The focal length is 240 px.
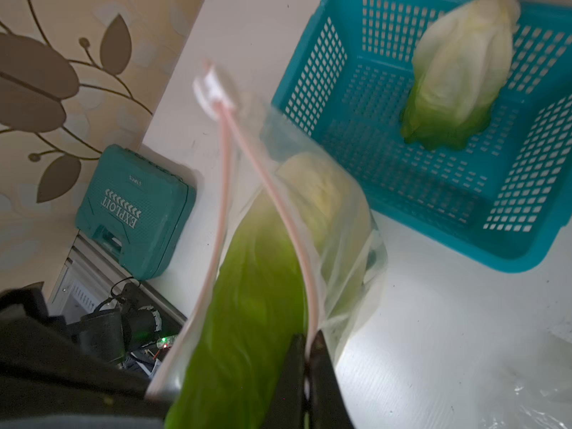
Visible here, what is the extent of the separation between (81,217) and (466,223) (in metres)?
0.740

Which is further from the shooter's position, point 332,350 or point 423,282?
point 423,282

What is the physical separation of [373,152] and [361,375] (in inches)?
12.58

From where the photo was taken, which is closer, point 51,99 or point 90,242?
point 51,99

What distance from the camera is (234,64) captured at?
20.08 inches

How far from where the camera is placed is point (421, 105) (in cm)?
27.9

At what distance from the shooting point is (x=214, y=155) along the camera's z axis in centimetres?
50.3

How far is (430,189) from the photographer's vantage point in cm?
34.4

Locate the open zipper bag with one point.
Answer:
[354, 238]

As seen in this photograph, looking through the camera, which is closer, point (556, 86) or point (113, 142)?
point (556, 86)

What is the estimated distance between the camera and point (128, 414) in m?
0.103

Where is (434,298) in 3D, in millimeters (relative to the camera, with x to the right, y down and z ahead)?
(212, 111, 330)

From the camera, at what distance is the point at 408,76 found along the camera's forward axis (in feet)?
1.230

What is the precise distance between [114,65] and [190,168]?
27.9 cm

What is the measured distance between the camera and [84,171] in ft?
1.941

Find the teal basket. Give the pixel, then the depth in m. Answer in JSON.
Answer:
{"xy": [547, 208], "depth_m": 0.209}

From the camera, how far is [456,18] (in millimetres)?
202

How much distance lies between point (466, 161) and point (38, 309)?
0.454m

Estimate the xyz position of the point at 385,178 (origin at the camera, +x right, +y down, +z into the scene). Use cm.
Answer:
(15.9, -5.4, 37.0)
